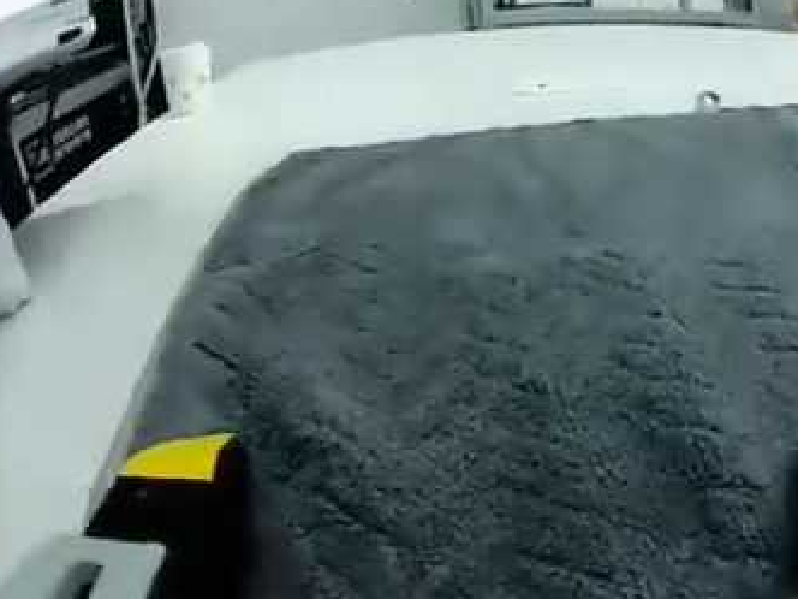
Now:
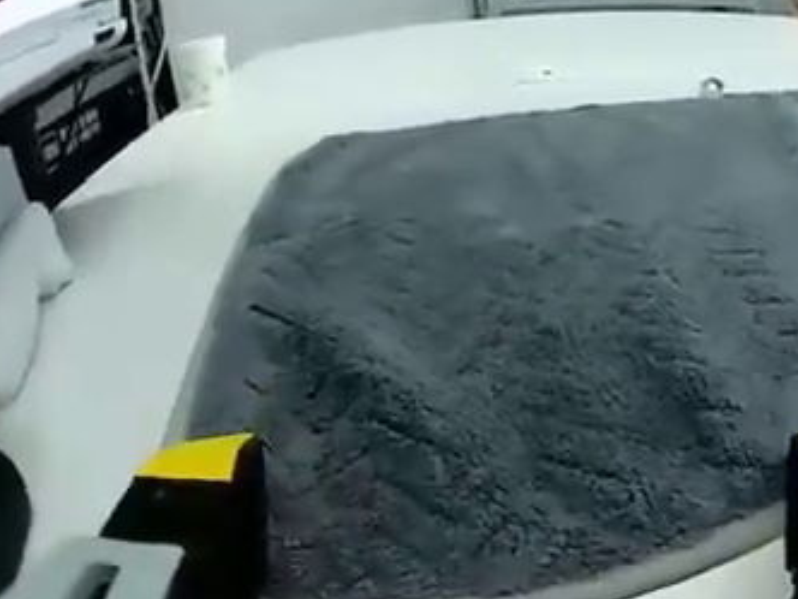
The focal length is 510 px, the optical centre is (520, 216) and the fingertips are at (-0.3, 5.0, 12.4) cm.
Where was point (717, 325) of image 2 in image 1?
[731, 379]
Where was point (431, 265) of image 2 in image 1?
[395, 301]
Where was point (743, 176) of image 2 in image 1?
[749, 198]
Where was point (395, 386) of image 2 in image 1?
[344, 455]
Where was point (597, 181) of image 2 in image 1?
[591, 204]
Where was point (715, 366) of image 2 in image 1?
[729, 433]
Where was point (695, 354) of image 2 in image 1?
[707, 418]
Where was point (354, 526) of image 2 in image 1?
out of view
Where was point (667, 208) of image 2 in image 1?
[669, 237]
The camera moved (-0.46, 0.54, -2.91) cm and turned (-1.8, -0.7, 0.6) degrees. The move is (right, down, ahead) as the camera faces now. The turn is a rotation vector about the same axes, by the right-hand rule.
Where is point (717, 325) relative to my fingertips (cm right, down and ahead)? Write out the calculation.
Same point in image 1: (731, 379)
Lens distortion: too large to triangulate
Depth ≈ 16.5 cm
Right of the camera ≈ 6.8 cm
Down from the camera ≈ 3.8 cm
Offset = (right, down, depth) - fingertips = (6.8, 3.8, 16.5) - (-0.3, 5.0, 12.4) = (7.1, -1.2, 4.1) cm
Between the fingers? no
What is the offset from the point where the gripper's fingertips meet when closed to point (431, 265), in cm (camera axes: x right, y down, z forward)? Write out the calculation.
Same point in image 1: (395, 301)
Lens distortion: too large to triangulate
Depth ≈ 20.8 cm
Right of the camera = (x - centre x) · depth / focal length = (431 - 520) · 20.8 / 510 = -3.6 cm
Down from the camera = (y - centre y) · depth / focal length = (265 - 216) · 20.8 / 510 = 2.0 cm
Offset = (right, down, depth) - fingertips = (-3.6, 2.0, 20.8) - (-0.3, 5.0, 12.4) = (-3.3, -3.0, 8.4) cm
Between the fingers? no
